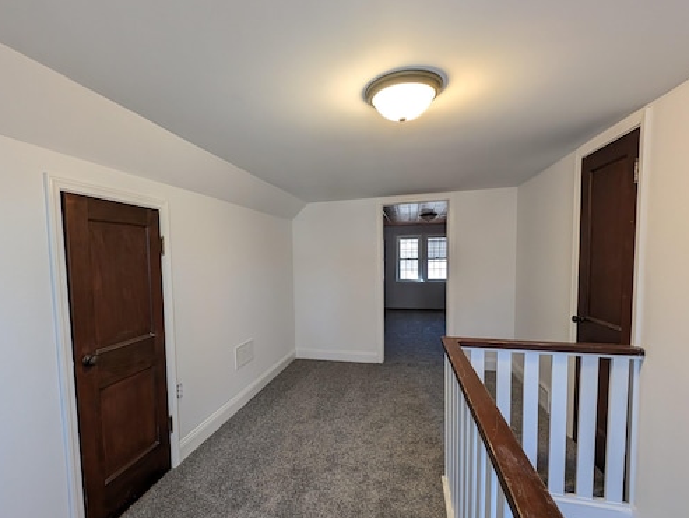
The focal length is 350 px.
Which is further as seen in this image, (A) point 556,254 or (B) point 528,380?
(A) point 556,254

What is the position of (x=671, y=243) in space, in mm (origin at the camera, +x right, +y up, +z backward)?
(1530, 62, -1774)

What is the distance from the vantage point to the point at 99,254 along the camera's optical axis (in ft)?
5.89

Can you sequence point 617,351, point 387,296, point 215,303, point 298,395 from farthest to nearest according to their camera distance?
point 387,296, point 298,395, point 215,303, point 617,351

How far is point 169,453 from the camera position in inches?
88.6

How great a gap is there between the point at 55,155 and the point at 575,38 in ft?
7.30

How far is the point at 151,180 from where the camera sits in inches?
87.0

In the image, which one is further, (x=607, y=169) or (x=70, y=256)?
(x=607, y=169)

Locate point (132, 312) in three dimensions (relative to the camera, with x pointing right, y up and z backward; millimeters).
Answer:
(-1314, -332, -2010)

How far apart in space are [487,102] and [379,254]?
275 cm

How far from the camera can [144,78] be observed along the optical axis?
139 centimetres

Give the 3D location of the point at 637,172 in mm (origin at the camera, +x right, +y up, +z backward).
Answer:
(1573, 457, -2042)

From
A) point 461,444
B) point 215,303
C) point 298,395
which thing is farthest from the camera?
point 298,395

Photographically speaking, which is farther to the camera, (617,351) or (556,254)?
(556,254)

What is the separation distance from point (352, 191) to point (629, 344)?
2817 millimetres

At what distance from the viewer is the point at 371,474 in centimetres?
225

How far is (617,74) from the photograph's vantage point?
1.62 m

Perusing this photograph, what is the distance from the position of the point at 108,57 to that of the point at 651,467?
3025 millimetres

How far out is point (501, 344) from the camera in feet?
6.57

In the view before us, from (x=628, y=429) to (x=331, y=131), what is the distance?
2.41 metres

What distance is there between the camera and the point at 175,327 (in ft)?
7.85

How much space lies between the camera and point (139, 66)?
4.25 feet

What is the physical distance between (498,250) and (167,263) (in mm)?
3595
